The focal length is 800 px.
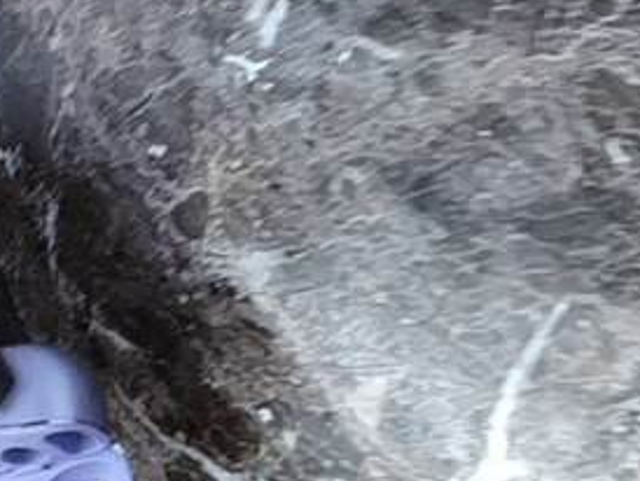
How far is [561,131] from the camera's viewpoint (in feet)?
0.61

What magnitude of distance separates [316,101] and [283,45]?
0.077 feet

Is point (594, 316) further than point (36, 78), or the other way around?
point (36, 78)

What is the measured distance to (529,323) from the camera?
188 millimetres

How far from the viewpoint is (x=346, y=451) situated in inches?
8.54

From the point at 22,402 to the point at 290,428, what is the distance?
0.08 meters

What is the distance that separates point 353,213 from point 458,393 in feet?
0.19

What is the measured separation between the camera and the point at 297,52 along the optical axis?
0.23 meters

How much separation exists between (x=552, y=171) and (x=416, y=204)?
0.04m

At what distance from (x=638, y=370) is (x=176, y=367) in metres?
0.15

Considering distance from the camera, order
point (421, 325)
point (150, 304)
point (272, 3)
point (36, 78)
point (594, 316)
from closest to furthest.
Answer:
point (594, 316) → point (421, 325) → point (272, 3) → point (150, 304) → point (36, 78)

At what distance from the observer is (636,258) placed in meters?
0.17

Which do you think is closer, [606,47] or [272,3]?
[606,47]

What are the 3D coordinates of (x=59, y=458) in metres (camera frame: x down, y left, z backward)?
(0.061, 0.074, -0.212)

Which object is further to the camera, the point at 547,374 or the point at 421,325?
the point at 421,325

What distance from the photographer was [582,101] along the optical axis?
0.599 feet

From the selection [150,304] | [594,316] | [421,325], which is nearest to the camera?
[594,316]

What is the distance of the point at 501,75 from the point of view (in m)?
0.20

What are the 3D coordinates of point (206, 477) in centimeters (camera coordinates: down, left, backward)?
(7.5, 3.7, -24.7)

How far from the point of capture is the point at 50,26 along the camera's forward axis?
0.32 meters

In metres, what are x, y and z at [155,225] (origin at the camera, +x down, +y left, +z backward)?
(-0.005, 0.055, -0.266)

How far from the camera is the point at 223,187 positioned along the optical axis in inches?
9.79

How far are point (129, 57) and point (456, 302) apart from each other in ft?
0.51
